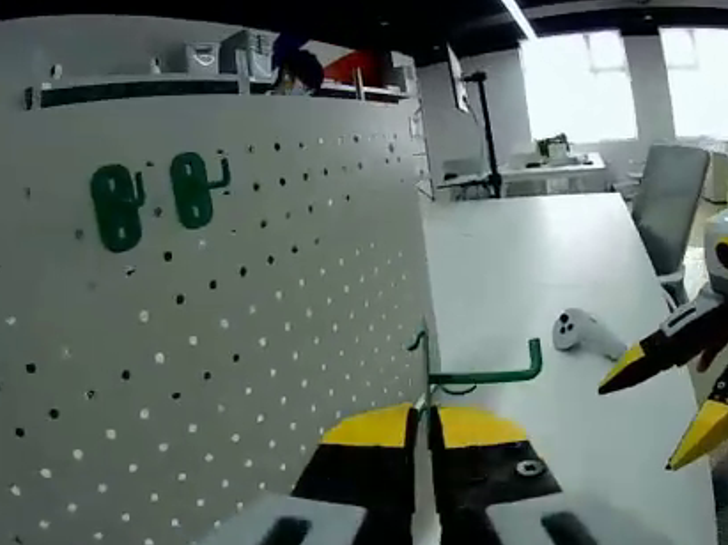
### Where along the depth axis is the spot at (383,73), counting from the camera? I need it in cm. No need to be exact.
422

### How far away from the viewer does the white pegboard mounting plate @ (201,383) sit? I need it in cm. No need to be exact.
21

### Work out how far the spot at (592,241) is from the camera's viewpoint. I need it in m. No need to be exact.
0.93

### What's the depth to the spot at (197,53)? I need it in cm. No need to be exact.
208

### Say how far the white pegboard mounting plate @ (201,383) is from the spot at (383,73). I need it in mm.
4758

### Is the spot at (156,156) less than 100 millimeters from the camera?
nope

